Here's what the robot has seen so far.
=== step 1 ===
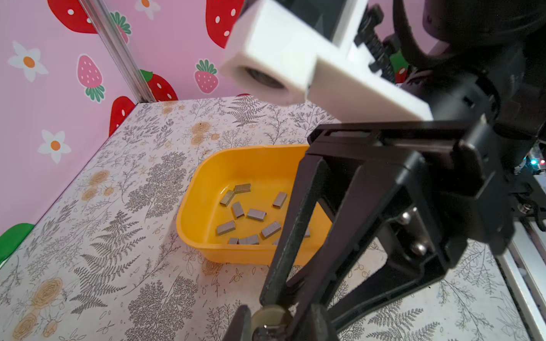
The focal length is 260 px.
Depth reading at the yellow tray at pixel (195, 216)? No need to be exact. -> The yellow tray at pixel (195, 216) sits about 369 millimeters away.
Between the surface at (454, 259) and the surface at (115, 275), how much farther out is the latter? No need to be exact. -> The surface at (115, 275) is 255 millimeters farther back.
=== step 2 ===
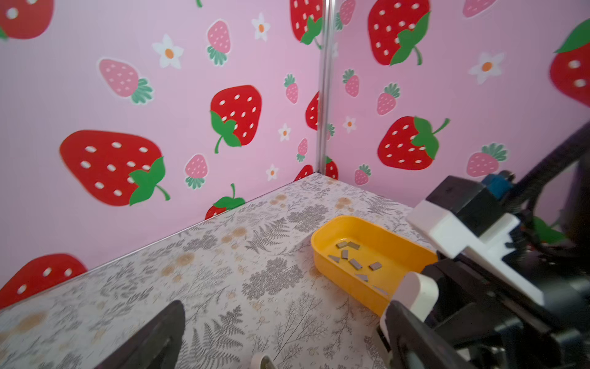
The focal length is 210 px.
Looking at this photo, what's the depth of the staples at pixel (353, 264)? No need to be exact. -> The camera is 459 millimeters from the staples at pixel (353, 264).
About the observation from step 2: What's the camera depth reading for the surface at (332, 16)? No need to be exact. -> 718 millimeters or so.
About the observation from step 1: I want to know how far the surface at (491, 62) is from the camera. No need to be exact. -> Roughly 134 millimeters.
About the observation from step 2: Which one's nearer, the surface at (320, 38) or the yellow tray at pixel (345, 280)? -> The closer one is the yellow tray at pixel (345, 280).
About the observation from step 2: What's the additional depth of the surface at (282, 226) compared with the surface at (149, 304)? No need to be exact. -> By about 193 millimeters.
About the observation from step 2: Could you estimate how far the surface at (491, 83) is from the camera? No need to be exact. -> Around 492 millimeters.
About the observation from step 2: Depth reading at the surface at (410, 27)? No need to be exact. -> It's roughly 566 millimeters from the lens.
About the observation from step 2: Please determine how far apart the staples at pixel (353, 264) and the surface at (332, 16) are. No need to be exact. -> My estimate is 767 millimeters.
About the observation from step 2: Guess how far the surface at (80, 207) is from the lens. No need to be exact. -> Approximately 451 millimeters.
